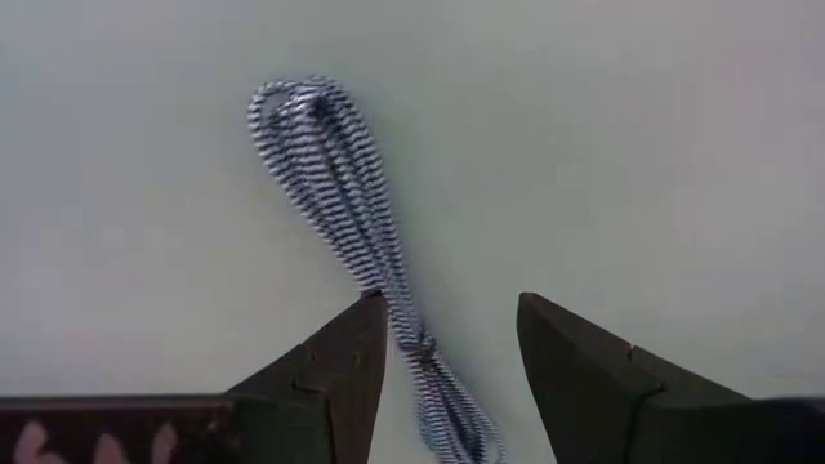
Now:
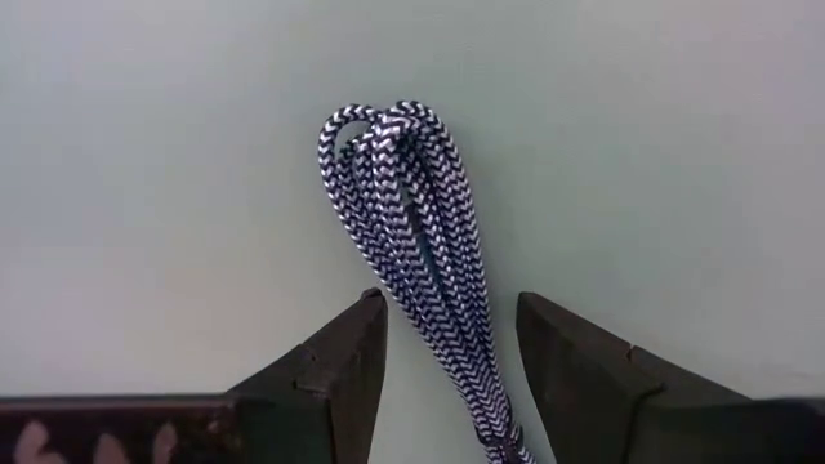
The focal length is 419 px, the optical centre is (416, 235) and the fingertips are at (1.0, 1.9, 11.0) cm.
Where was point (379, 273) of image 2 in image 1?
[317, 228]
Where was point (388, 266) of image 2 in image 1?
[319, 216]
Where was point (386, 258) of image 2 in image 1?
[316, 210]
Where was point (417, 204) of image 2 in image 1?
[333, 158]
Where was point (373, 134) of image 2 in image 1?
[291, 102]
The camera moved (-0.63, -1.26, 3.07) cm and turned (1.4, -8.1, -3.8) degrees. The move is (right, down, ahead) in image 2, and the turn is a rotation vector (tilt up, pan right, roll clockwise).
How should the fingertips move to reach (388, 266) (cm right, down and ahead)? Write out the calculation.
Same point in image 1: (319, 216)
Lens distortion: small
With the camera's turn undone = (319, 216) rotated by (-1.4, 8.1, 3.8) degrees = (381, 222)
Disparity in y = 222 - 266 = -44 px
Pixels from centre = 222 - 235 = -13 px
Depth = (focal length × move down - pixels from centre × move ahead) / disparity = (419 × (-1.26) - (-13) × 3.07) / (-44) = (-527.94 - (-39.91)) / (-44) = -488.03 / (-44) = 11.1 cm
Right of the camera = (x - centre x) × depth / focal length = (388 - 416) × 11.1 / 419 = -0.7 cm
Down from the camera = (y - centre y) × depth / focal length = (266 - 235) × 11.1 / 419 = 0.8 cm
From the fingertips = (right, down, depth) - fingertips = (-0.7, 0.8, 11.1) - (1.0, 1.9, 11.0) = (-1.7, -1.1, 0.1) cm
Between the fingers? maybe
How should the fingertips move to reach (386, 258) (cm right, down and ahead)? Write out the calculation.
Same point in image 1: (316, 210)
Lens distortion: small
With the camera's turn undone = (316, 210) rotated by (-1.4, 8.1, 3.8) degrees = (378, 216)
Disparity in y = 216 - 258 = -42 px
Pixels from centre = 216 - 235 = -19 px
Depth = (focal length × move down - pixels from centre × move ahead) / disparity = (419 × (-1.26) - (-19) × 3.07) / (-42) = (-527.94 - (-58.33)) / (-42) = -469.61 / (-42) = 11.2 cm
Right of the camera = (x - centre x) × depth / focal length = (386 - 416) × 11.2 / 419 = -0.8 cm
Down from the camera = (y - centre y) × depth / focal length = (258 - 235) × 11.2 / 419 = 0.6 cm
From the fingertips = (right, down, depth) - fingertips = (-0.8, 0.6, 11.2) - (1.0, 1.9, 11.0) = (-1.8, -1.3, 0.2) cm
Between the fingers? maybe
